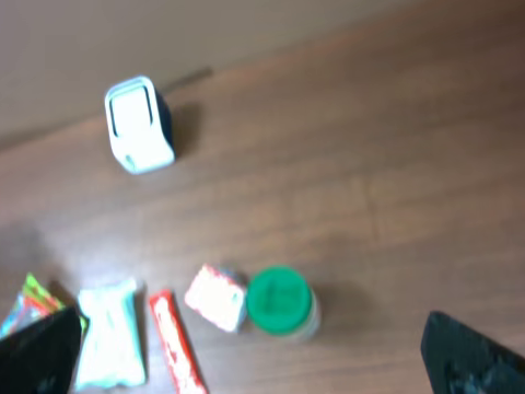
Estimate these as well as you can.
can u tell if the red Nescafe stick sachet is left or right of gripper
Left

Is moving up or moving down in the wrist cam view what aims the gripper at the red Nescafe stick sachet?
Down

